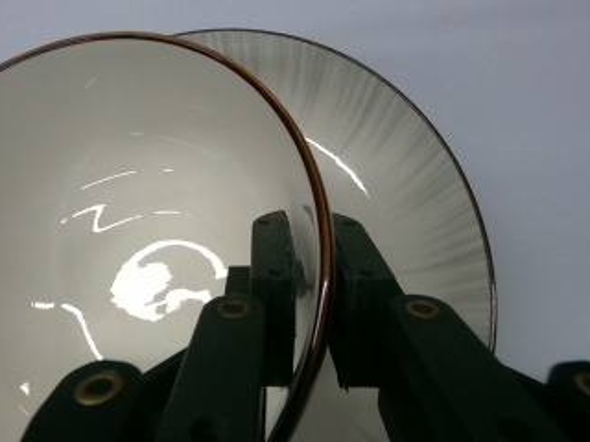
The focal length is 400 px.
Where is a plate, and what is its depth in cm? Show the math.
Location: (393, 139)
Edge pixels: (264, 31), (495, 297)
Span in pixels = √((495 − 264)² + (297 − 31)²) = 352 px
Real span ≈ 11.3 cm
Distance = focal length × real span / span in pixels = 400 × 11.3 / 352 = 12.8 cm
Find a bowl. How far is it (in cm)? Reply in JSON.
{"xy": [63, 185], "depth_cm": 10.9}
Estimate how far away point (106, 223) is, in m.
0.12
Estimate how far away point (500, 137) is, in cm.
14.1
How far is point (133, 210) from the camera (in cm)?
12.4
